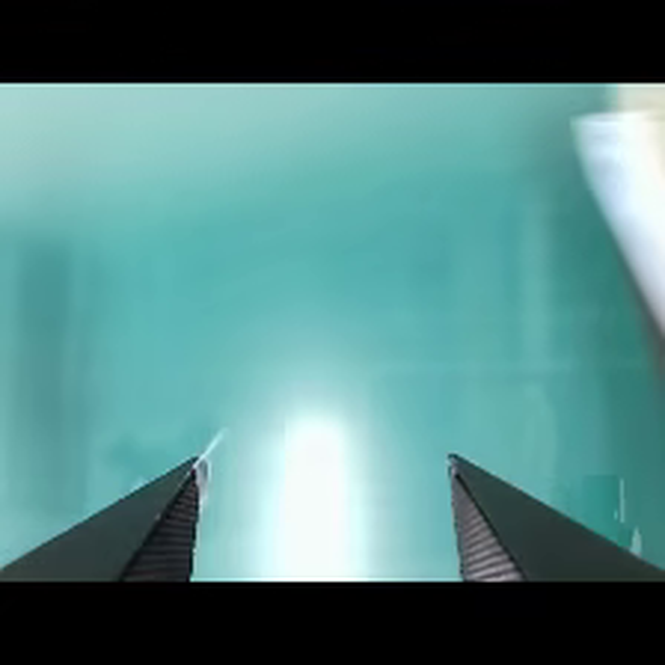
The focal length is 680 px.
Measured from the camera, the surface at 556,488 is 391 mm away.
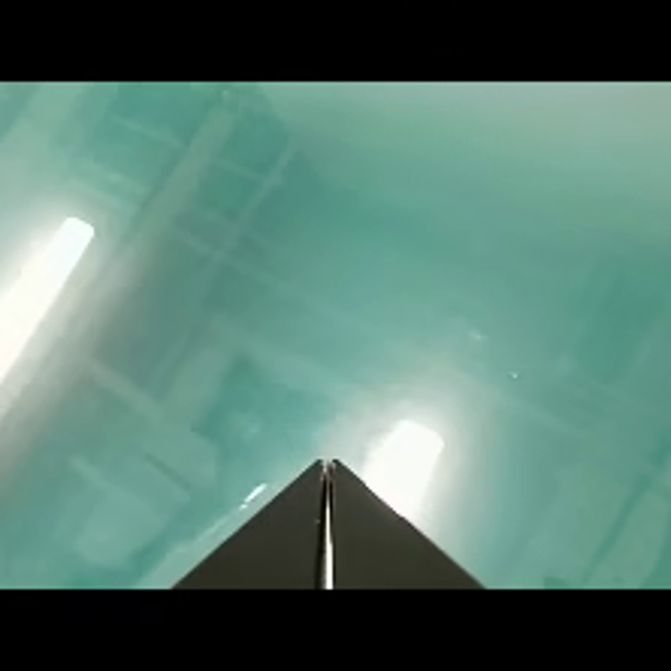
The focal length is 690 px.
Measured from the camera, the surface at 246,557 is 113 mm away.
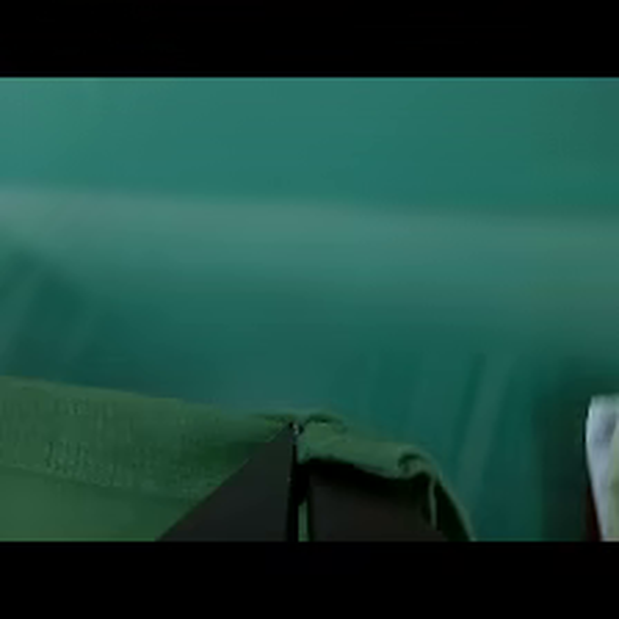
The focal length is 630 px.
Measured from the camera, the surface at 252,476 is 131 mm away.
